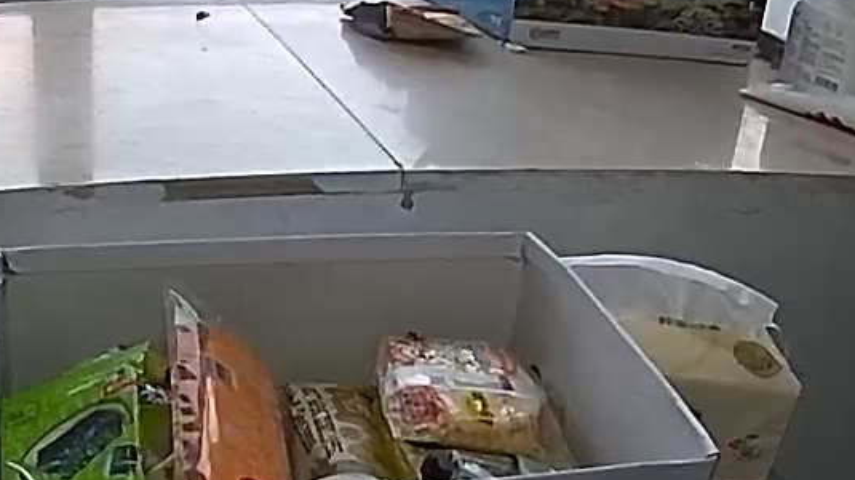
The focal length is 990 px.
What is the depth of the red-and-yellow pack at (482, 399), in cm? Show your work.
True size ≈ 8.1 cm
Edges: (377, 391), (546, 404)
Apparent size = sqrt((546 - 377)^2 + (404 - 391)^2) = 169 px
Distance = focal length * true size / apparent size = 990 * 8.1 / 169 = 47.4 cm
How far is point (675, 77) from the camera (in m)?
0.856
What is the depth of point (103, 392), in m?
0.425
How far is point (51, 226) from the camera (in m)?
0.526
